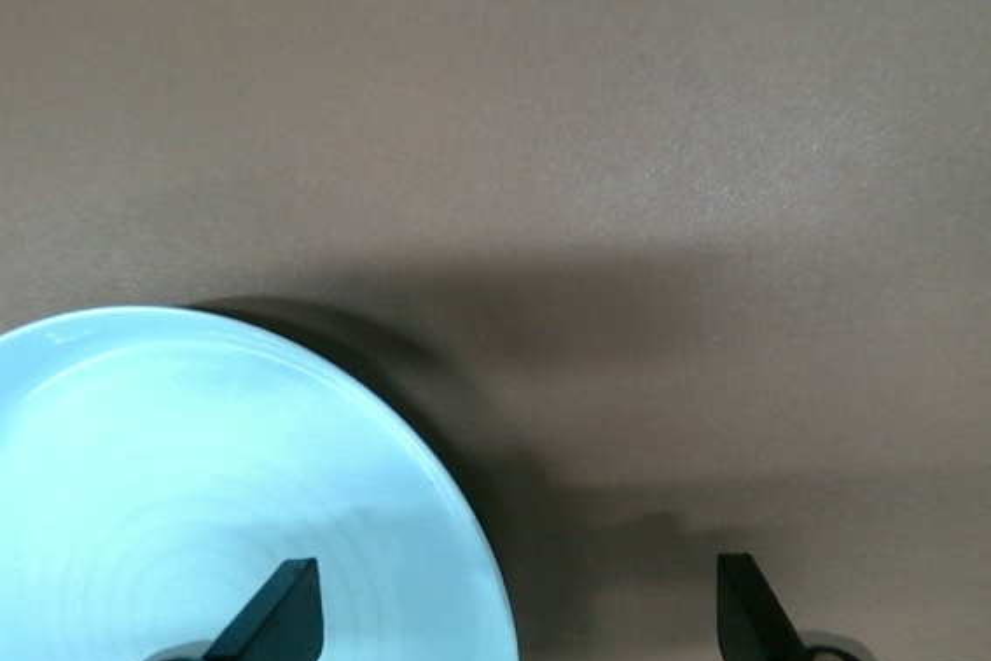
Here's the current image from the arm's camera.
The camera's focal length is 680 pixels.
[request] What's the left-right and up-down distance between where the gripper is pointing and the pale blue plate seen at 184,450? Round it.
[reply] Left 9 cm, up 2 cm.
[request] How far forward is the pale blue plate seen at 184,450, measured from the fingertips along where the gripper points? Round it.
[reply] 2 cm.
